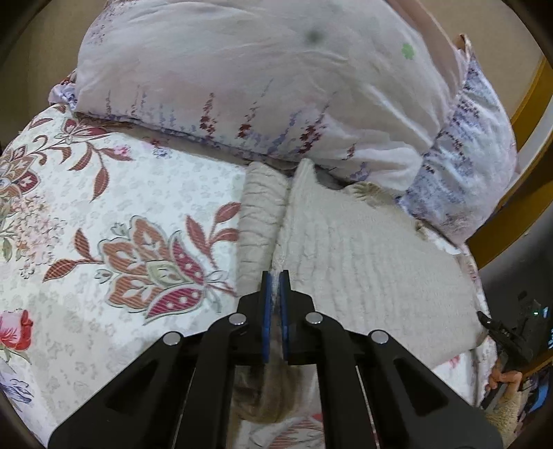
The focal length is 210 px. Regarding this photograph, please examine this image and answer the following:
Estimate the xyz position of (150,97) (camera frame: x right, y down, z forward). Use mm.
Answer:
(-116, -120, 147)

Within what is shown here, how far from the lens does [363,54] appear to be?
0.136m

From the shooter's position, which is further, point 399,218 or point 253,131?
point 399,218

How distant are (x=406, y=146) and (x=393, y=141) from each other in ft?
0.111

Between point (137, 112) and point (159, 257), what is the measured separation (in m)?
0.151

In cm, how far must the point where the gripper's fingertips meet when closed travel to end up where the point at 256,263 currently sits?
2.3

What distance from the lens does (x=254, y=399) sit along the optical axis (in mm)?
92

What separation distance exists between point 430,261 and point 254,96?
0.329 meters

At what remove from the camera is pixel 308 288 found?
0.147m

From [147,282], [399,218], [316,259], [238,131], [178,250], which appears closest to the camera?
[147,282]

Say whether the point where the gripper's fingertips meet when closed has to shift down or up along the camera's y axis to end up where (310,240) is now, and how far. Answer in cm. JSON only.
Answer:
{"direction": "up", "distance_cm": 2.3}

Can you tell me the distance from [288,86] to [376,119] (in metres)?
0.105

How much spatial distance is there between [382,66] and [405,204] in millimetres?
278

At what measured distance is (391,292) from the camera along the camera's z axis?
0.174m

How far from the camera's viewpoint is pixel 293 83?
156mm

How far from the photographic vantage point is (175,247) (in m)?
0.138

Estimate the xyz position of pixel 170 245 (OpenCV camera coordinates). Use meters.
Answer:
(-0.074, 0.014, 0.137)

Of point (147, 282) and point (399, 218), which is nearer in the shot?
point (147, 282)

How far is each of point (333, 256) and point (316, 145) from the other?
0.115m

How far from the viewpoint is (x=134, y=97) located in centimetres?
14.3

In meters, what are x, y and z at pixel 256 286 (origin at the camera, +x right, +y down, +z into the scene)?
(-0.013, 0.040, 0.138)

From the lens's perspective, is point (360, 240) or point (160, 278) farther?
point (360, 240)

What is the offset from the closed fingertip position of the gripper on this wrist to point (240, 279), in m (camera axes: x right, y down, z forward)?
(-0.024, 0.002, 0.013)

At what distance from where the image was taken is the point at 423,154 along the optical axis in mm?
280

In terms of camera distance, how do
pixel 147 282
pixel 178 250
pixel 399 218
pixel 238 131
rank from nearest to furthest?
pixel 147 282 < pixel 178 250 < pixel 238 131 < pixel 399 218

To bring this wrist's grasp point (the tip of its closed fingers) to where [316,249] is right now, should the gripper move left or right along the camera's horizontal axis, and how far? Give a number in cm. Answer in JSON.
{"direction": "right", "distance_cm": 3.4}

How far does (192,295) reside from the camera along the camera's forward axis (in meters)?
0.124
